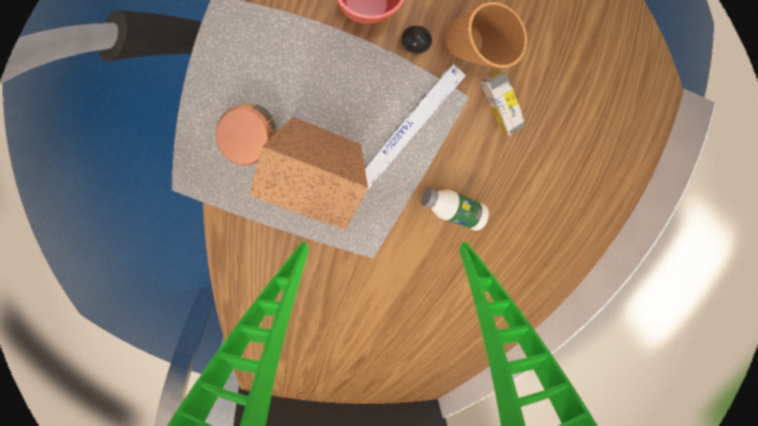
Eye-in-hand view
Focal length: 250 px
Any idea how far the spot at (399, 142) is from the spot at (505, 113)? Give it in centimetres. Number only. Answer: 17
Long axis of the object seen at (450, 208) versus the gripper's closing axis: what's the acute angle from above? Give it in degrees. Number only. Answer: 25
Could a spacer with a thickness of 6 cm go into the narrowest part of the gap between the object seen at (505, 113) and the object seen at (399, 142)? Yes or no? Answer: No
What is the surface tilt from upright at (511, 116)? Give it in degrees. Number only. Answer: 89
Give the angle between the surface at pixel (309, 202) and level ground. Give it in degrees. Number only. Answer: 0
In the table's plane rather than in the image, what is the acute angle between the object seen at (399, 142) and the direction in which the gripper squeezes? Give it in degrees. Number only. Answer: 51
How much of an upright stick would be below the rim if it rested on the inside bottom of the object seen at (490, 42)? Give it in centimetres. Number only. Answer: 9
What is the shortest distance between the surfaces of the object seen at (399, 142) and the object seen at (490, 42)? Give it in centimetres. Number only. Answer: 1
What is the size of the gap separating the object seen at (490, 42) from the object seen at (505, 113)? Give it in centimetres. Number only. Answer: 3
